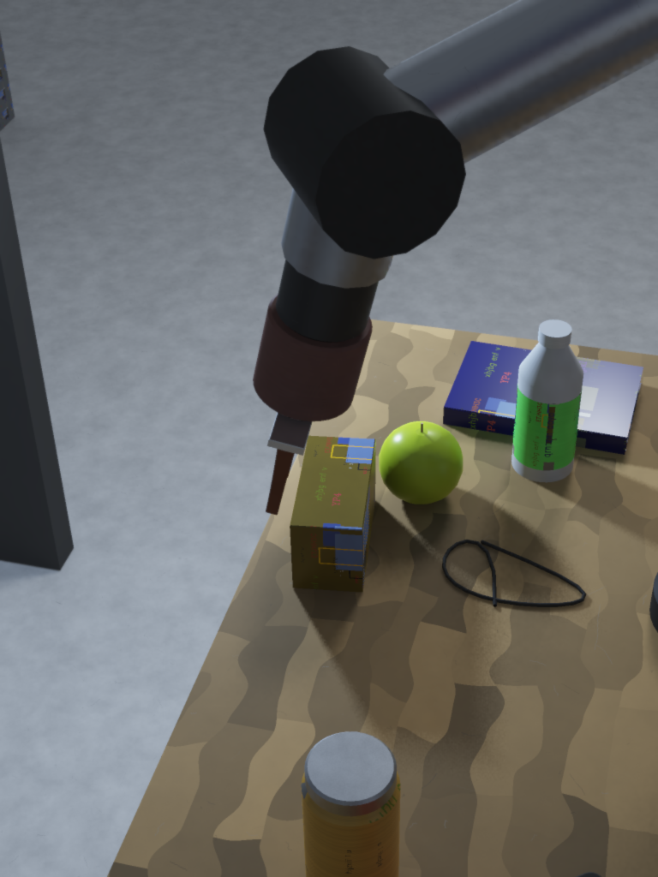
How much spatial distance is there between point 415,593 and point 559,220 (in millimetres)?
2624

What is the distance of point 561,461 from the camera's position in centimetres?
132.9

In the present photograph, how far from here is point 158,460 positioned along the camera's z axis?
2898 mm

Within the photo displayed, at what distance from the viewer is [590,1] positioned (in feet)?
2.44

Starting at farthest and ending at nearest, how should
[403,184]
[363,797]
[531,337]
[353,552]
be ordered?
1. [531,337]
2. [353,552]
3. [363,797]
4. [403,184]

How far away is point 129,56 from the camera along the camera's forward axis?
4.65 meters

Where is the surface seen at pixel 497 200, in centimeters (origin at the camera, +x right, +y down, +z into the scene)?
(46.4, -65.5, 378.0)

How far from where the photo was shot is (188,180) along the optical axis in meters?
3.91

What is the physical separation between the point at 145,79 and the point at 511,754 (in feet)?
12.38

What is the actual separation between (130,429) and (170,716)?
2.719 ft

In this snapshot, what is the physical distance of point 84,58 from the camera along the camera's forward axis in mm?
4638

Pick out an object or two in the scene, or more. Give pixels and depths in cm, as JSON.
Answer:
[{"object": "bottle", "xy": [547, 407], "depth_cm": 128.6}]

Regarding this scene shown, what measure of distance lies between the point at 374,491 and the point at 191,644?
1.24 metres

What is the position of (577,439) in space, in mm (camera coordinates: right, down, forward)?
(250, 1, 1380)

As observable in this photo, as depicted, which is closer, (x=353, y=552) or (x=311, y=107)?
(x=311, y=107)

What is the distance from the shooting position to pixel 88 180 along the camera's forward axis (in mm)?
3927

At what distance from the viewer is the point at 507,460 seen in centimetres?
137.0
